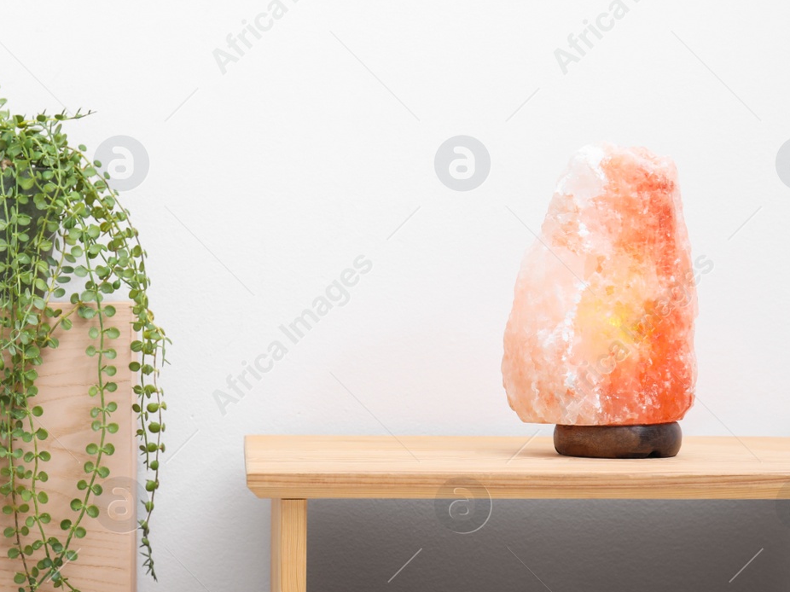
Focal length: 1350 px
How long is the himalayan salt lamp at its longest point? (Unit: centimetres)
24
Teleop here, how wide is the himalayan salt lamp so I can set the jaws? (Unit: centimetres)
14
